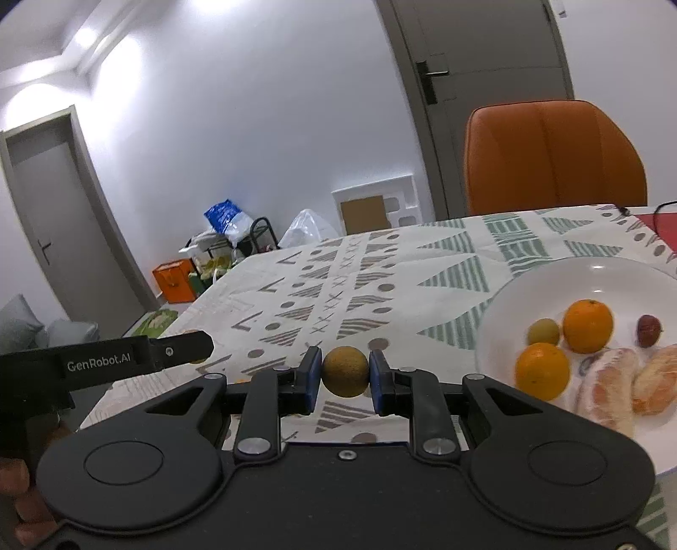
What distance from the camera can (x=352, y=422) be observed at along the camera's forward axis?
0.213 meters

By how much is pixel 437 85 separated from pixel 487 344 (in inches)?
59.85

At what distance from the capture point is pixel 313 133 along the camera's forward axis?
158.6cm

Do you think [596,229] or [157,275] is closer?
[596,229]

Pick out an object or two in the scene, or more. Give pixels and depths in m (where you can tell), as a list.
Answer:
- red fruit [650, 330]
- white plate [507, 304]: 0.221 m
- small yellow-green fruit [543, 331]: 0.191 m
- yellow-green round fruit [345, 372]: 0.117 m

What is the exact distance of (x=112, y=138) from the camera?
6.077 feet

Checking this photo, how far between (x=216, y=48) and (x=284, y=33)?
18.02 inches

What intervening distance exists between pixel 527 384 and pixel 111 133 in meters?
2.912

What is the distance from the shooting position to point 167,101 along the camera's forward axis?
162.4 centimetres

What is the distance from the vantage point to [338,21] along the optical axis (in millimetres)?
1210

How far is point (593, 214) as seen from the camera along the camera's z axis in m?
0.346

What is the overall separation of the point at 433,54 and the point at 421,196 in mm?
770

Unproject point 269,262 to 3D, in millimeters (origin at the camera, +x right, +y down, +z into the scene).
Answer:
(-134, -29, 533)

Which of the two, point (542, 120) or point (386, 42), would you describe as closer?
point (542, 120)

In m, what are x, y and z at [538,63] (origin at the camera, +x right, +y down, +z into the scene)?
(0.943, -1.065, 1.066)

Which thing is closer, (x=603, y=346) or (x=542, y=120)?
(x=603, y=346)

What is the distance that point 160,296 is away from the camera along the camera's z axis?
248.0cm

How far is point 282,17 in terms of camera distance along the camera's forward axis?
1241mm
